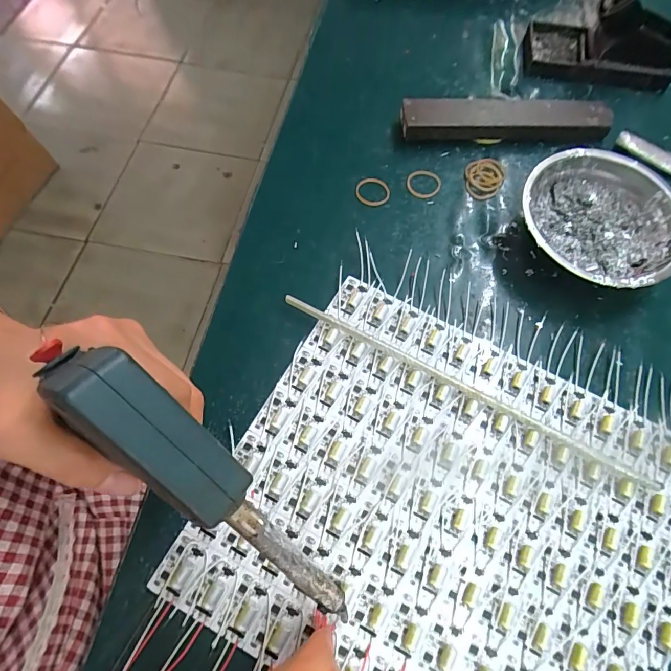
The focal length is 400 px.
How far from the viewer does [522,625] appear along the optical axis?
0.706 ft

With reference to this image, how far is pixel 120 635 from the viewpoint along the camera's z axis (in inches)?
9.10

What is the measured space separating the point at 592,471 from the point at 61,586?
0.37m

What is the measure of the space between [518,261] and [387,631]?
11.12 inches

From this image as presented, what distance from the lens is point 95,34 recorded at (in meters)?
1.67

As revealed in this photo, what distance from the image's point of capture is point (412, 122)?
13.99 inches

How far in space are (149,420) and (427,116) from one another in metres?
0.34

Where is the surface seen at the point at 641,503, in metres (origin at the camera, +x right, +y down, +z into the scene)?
(0.203, 0.112, 0.235)

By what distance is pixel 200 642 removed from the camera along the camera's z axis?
0.23m

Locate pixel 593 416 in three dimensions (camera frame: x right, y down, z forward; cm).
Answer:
(18.4, 5.8, 26.0)

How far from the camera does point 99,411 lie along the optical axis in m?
0.15

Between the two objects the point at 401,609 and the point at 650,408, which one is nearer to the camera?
the point at 401,609

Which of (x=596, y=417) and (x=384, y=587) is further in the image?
(x=596, y=417)

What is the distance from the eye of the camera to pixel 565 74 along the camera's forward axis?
0.40 metres

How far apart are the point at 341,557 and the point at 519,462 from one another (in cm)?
13.2

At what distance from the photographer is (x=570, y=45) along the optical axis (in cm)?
41.7

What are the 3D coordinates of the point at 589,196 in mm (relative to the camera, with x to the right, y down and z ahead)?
(223, -120, 327)

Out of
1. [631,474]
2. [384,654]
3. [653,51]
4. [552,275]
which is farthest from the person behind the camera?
[653,51]

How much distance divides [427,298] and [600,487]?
176 mm

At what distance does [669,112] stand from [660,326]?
25.6 cm

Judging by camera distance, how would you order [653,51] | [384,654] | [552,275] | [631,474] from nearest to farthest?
1. [384,654]
2. [631,474]
3. [552,275]
4. [653,51]

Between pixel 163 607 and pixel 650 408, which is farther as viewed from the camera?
pixel 650 408

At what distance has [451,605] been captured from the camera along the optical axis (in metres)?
0.22
